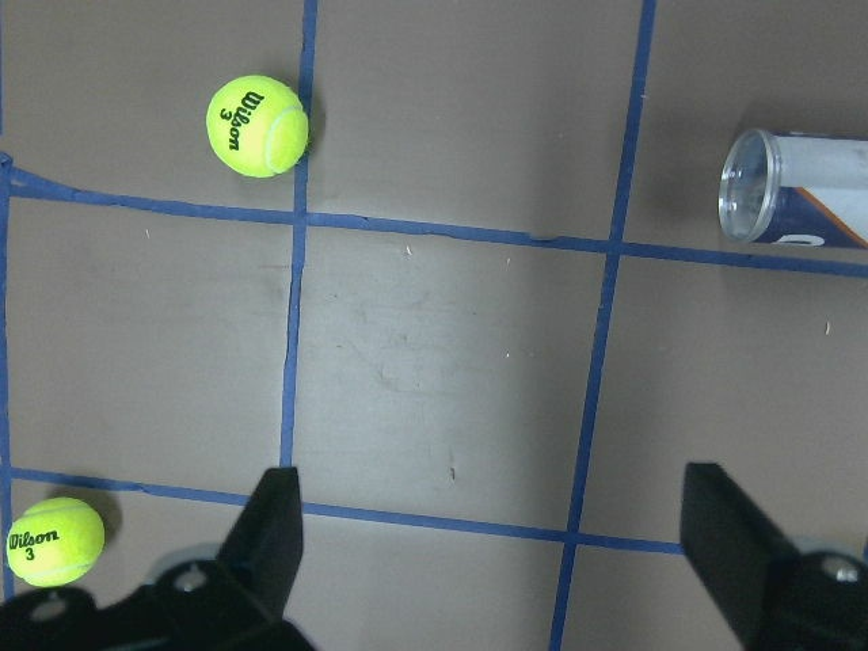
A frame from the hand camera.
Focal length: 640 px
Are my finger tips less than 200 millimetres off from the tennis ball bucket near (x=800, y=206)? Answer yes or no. No
